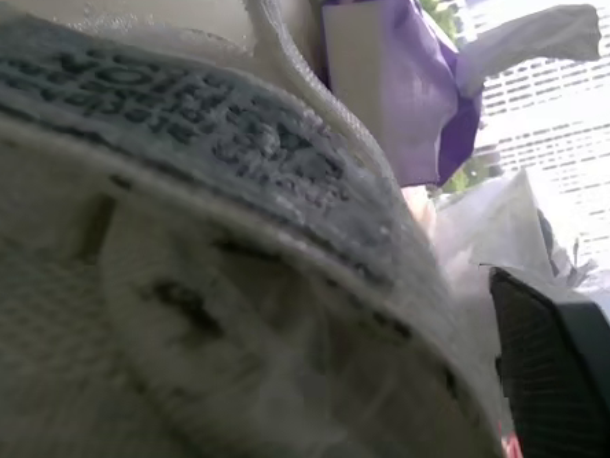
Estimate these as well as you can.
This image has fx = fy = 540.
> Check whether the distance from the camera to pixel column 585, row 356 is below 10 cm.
Yes.
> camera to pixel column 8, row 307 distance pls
5.5 cm.
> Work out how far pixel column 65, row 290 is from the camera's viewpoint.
Looks like 5.8 cm.
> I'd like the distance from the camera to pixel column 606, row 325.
Roughly 7.1 cm from the viewpoint.
